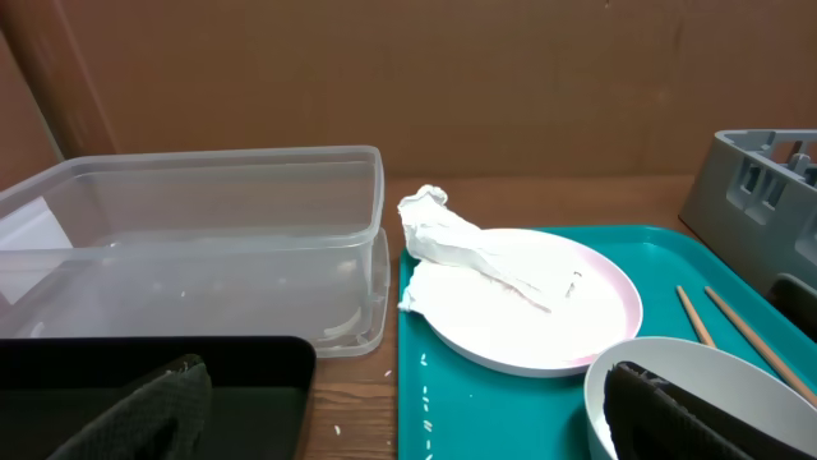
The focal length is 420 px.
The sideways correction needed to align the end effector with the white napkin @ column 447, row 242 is thirty-five millimetres to the right.
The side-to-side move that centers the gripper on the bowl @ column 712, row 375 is one hundred eighty-eight millimetres to the right.
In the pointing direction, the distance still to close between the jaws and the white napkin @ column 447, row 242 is two hundred sixty-six millimetres.
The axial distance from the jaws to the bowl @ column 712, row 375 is one hundred eighteen millimetres.
